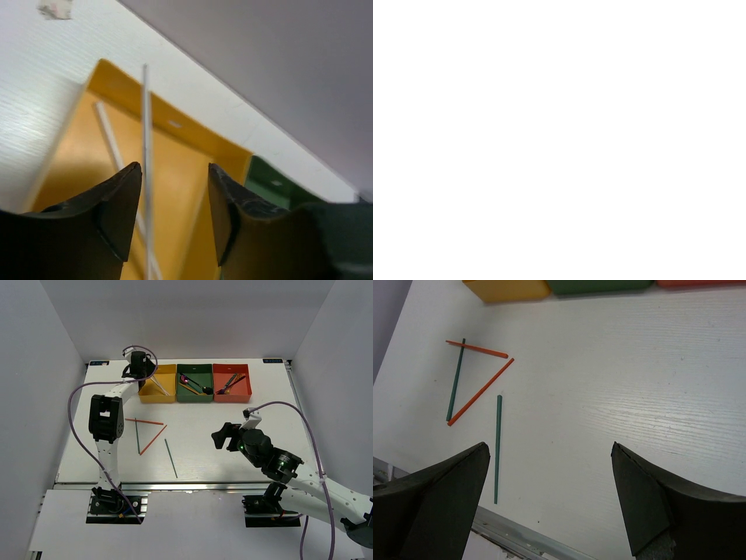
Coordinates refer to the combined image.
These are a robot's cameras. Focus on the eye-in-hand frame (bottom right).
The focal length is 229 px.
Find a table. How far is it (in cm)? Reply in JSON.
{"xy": [635, 368], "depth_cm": 33.0}
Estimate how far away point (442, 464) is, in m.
0.102
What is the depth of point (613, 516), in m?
0.297
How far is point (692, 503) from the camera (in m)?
0.061
